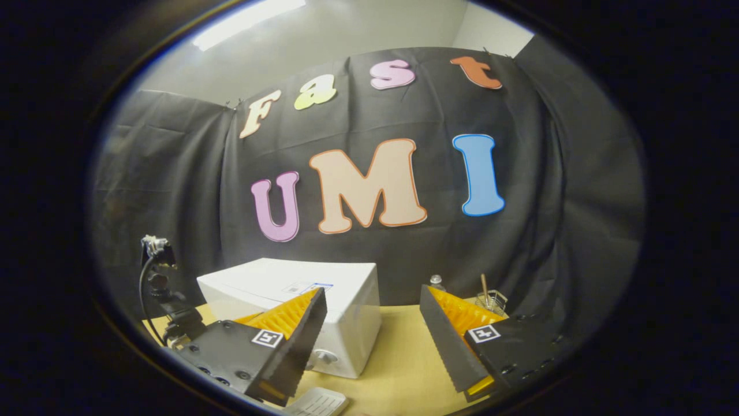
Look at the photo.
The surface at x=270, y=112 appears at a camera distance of 72 centimetres.
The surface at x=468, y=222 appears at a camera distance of 51 centimetres.
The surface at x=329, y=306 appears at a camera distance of 25 centimetres.
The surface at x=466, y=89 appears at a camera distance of 49 centimetres.
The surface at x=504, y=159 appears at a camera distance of 47 centimetres.
